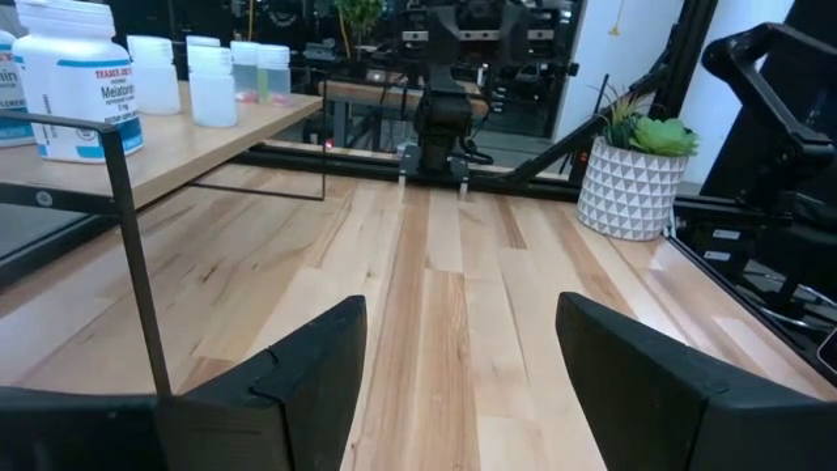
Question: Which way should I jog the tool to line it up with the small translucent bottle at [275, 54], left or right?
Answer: left

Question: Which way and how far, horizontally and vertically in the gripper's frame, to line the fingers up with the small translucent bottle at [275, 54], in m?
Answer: left 0.169, up 0.088

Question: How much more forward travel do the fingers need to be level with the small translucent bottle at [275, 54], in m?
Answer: 0.392

